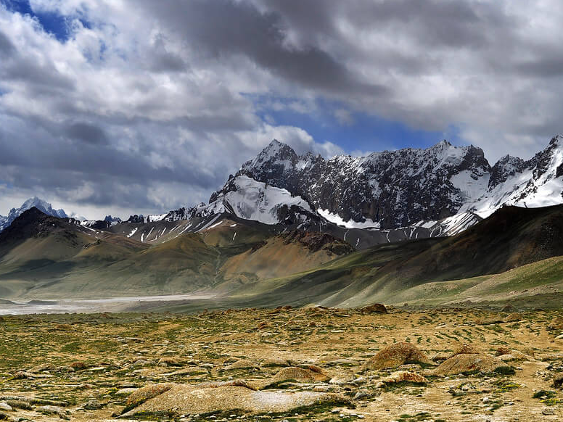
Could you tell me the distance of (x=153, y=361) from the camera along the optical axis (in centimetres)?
4223

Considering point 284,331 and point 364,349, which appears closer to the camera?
point 364,349

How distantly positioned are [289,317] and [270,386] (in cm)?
4942

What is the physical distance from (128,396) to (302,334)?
33169 mm

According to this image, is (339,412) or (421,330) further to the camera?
(421,330)

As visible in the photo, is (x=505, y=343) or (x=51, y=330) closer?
(x=505, y=343)

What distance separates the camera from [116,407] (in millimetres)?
26161

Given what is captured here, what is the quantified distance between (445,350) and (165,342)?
1093 inches

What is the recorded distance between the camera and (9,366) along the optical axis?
4231cm

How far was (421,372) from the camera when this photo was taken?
33.3m

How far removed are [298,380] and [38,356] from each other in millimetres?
27612

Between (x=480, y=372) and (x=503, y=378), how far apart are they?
227cm

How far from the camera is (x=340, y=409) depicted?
24.0m

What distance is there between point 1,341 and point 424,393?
45.7 meters

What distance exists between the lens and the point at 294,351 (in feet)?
158

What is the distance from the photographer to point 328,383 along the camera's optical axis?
2964 centimetres

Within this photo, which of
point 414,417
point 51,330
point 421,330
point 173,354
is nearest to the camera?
point 414,417

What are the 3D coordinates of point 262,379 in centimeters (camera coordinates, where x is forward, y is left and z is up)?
(3225, 101, -933)

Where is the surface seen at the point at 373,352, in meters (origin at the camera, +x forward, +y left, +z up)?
(46.24, -7.34, -11.28)

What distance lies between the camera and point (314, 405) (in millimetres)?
24403

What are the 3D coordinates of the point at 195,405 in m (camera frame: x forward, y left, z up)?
(23.98, 3.50, -7.97)

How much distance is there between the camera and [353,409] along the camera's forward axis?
79.6 ft

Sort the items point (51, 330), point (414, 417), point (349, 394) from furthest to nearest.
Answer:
point (51, 330), point (349, 394), point (414, 417)
